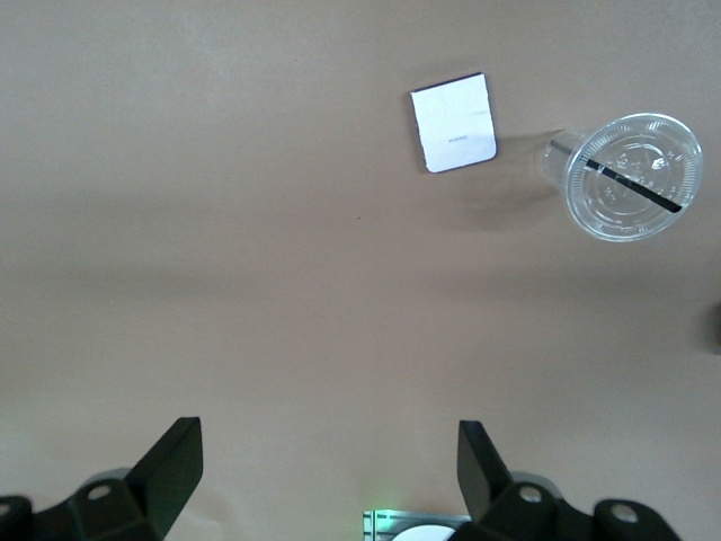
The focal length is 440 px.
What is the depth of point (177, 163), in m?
0.50
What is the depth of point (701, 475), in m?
0.59
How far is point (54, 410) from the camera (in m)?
0.65
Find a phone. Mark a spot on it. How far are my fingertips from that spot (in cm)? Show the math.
Where the fingertips would meet: at (334, 431), depth ≈ 16.4 cm
Phone: at (452, 121), depth ≈ 45.2 cm
Ahead = object depth - fingertip depth = 45.2 - 16.4 = 28.8 cm
Right of the fingertips ≈ 10.3 cm
Down from the fingertips ≈ -21.7 cm
Distance = √(ahead² + right² + down²) = √(28.8² + 10.3² + (-21.7)²) = 37.5 cm
